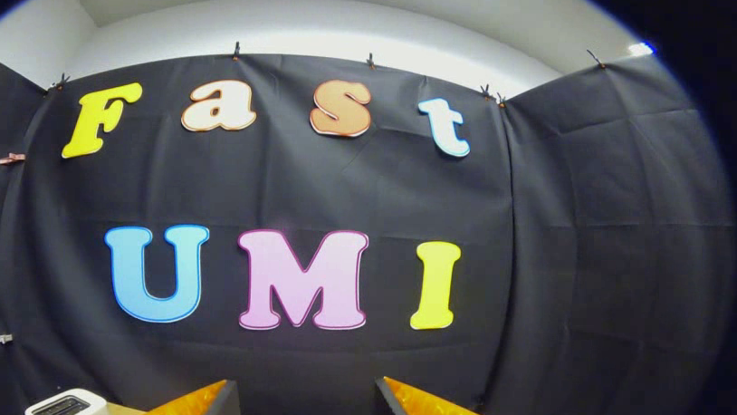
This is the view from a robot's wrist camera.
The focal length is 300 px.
Quick one: the spot at pixel (x=275, y=413) nearer the lens than the spot at pixel (x=186, y=81)? Answer: Yes
Quick one: the spot at pixel (x=481, y=266) nearer the lens than the spot at pixel (x=306, y=267)? Answer: No
Depth to the spot at pixel (x=60, y=352), please. Answer: I'd estimate 46.4 centimeters.
Judge whether the black cloth wall at (x=297, y=198) lies more than 150 centimeters away from the camera. Answer: No
what is distance of the spot at pixel (x=342, y=156) to the camera Answer: About 93.8 centimeters from the camera.
How far away from the viewer does the spot at pixel (x=222, y=91) sit? Answer: Approximately 89.1 centimeters.
